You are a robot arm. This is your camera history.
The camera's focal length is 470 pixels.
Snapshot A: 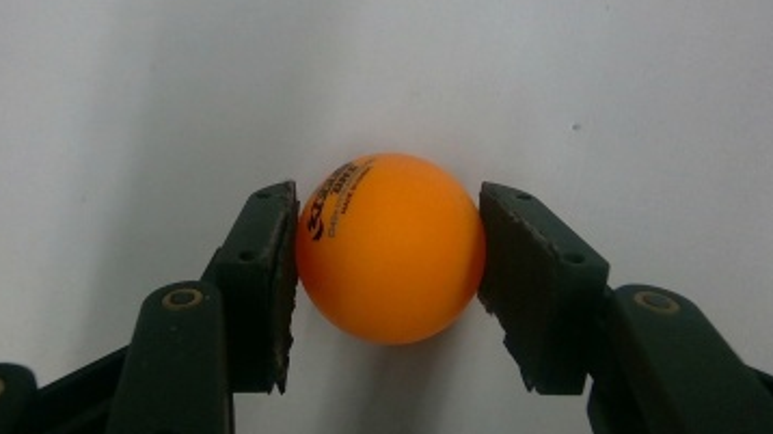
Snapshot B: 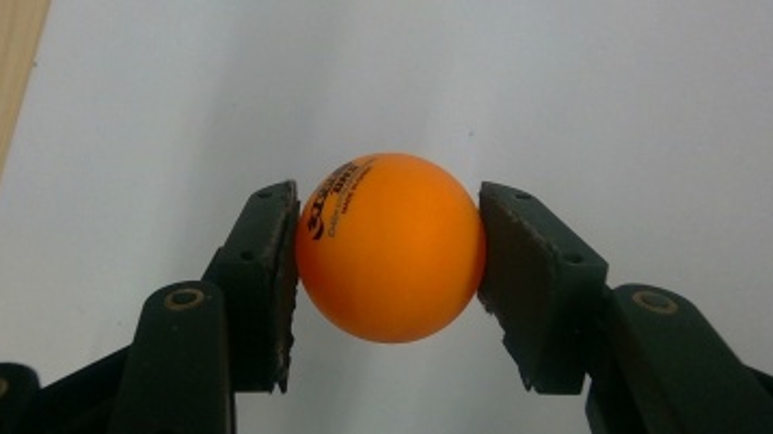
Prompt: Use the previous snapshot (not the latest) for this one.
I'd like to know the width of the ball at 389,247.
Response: 3.3 centimetres

